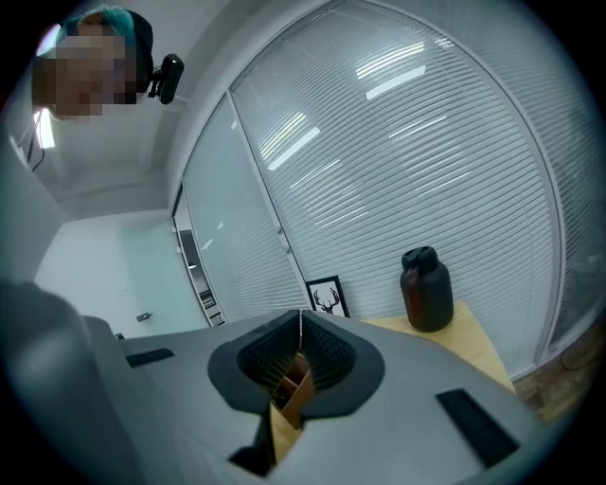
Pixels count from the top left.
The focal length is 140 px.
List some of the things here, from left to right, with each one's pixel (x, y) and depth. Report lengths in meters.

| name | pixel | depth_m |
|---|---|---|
| framed deer picture | [327, 296] | 0.538 |
| black bottle | [425, 282] | 0.271 |

